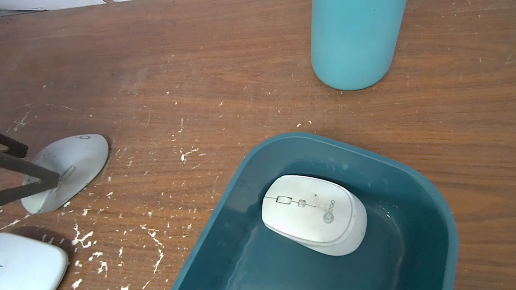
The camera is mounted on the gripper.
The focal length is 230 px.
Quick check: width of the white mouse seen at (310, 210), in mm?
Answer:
57 mm
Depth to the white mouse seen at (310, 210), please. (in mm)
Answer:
204 mm
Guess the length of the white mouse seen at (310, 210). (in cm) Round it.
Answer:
10 cm
